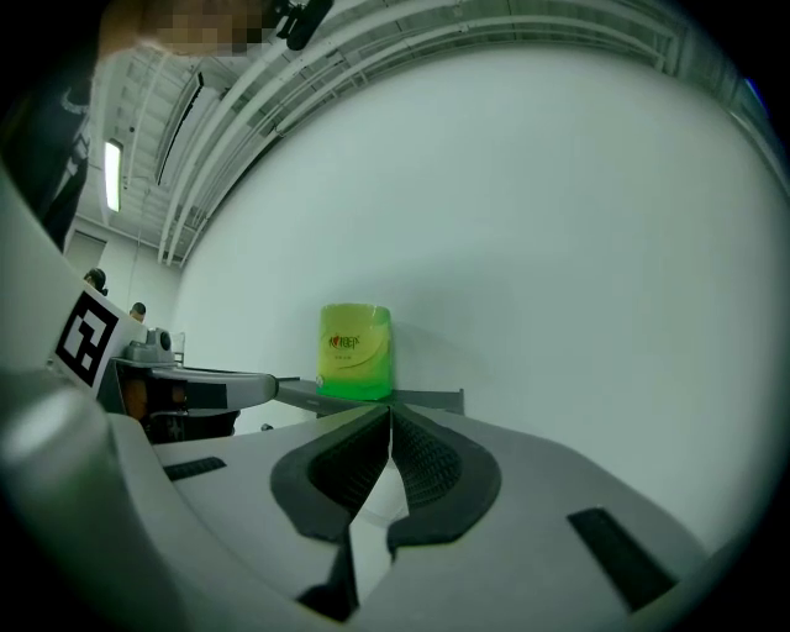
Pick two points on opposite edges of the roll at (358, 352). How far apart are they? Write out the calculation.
Physical size ~ 8.7 cm
Opposite edges: (317, 352), (391, 352)
Apparent size = 391 - 317 = 74 px
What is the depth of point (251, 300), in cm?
49.3
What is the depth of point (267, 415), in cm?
35.8
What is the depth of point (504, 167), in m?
0.245
